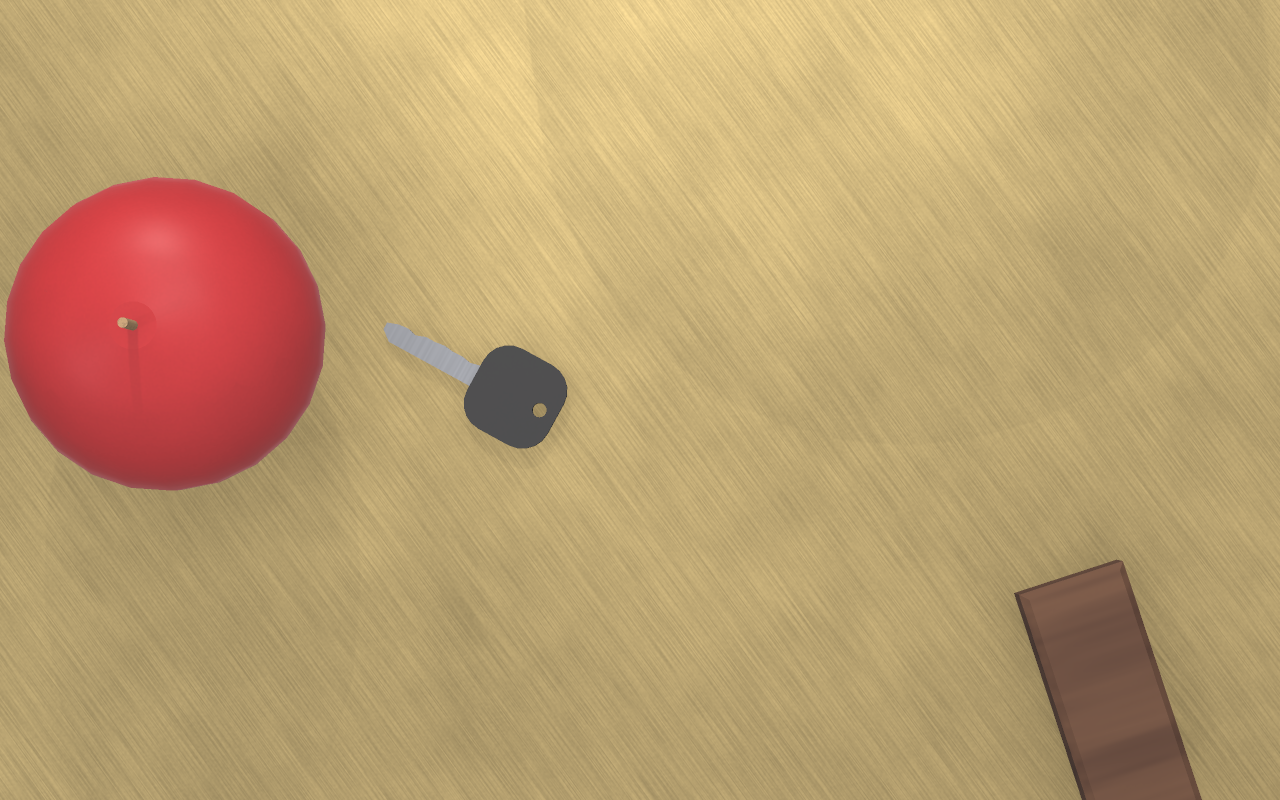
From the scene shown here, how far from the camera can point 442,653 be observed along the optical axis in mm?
593

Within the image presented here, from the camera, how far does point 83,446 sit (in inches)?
21.01

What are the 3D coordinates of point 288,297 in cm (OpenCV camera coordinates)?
(-8.9, -2.6, 54.0)

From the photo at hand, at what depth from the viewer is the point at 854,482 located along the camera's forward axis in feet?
1.950

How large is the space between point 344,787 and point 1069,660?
0.203 m

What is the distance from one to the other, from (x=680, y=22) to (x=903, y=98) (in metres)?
0.066

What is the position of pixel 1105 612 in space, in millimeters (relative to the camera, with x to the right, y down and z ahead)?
(127, 58, 581)

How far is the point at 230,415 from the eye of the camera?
53.2cm

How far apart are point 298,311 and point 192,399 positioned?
0.037 m

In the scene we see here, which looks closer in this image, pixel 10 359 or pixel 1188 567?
pixel 10 359

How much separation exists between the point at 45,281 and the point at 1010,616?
0.899 feet

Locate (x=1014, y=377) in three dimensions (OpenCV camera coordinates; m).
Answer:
(0.105, -0.006, 0.595)

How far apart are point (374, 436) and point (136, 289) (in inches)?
3.78

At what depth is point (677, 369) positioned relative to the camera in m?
0.595

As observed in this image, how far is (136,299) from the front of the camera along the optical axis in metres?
0.521

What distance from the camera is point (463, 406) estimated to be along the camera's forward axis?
59.5 centimetres

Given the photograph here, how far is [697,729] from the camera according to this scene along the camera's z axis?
592mm

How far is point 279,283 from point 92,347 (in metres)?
0.049

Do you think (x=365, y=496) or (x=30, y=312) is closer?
(x=30, y=312)

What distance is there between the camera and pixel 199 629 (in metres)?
0.593
